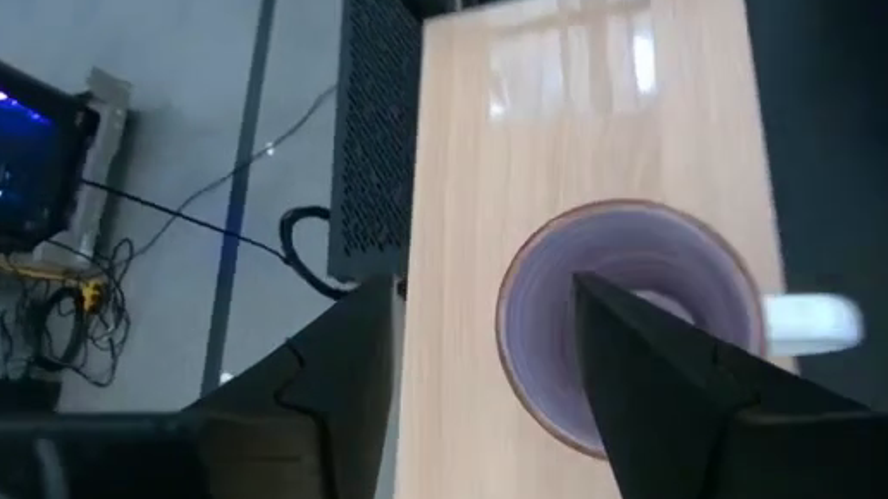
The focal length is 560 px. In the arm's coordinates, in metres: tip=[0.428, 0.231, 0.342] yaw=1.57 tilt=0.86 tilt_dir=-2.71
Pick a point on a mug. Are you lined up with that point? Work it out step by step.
Mug: at (548, 315)
Where the gripper would land if it went straight down: (633, 384)
Offset right in the picture ≈ -0.015 m
Offset up in the picture ≈ 0.018 m
Picture right, in the arm's axes = (cos(yaw), sin(yaw)) = (cos(1.57), sin(1.57)) = (0.001, 1.000)
Picture up, in the arm's axes = (-sin(yaw), cos(yaw)) = (-1.000, 0.001)
Move = offset right · picture right + offset up · picture up = -0.015 · (0.001, 1.000) + 0.018 · (-1.000, 0.001) = (-0.018, -0.015) m
Goal = tip + move = (0.428, 0.231) + (-0.018, -0.015) = (0.410, 0.216) m
Distance to move = √((-0.018)² + (-0.015)²) = 0.023 m
Lined up (within 0.02 m)? 0.023 ≥ 0.02, so no
